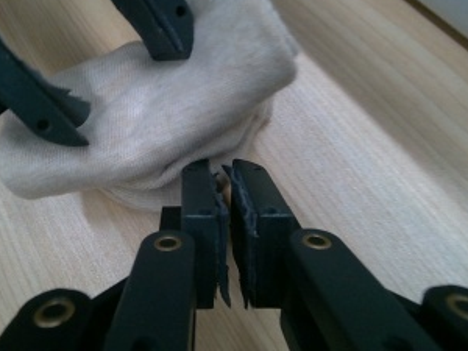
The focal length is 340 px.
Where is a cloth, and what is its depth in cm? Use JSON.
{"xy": [181, 111], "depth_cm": 7.9}
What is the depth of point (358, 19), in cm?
13.2
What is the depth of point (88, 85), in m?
0.10
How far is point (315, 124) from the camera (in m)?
0.12
